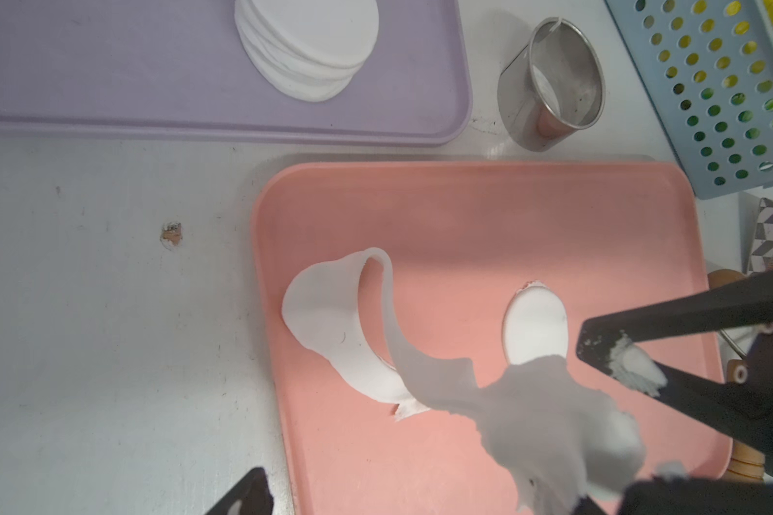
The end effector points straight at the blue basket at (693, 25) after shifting 25.9cm to the right and 14.4cm up.
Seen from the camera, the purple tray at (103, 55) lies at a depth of 16.0cm.
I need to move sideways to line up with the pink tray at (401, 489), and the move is 1.3cm to the right.
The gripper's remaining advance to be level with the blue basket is 26.9cm.
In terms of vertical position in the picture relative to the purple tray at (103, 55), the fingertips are further down.
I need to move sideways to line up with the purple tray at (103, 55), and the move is 13.6cm to the left.
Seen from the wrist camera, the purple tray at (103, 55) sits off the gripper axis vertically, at 10.8cm up.
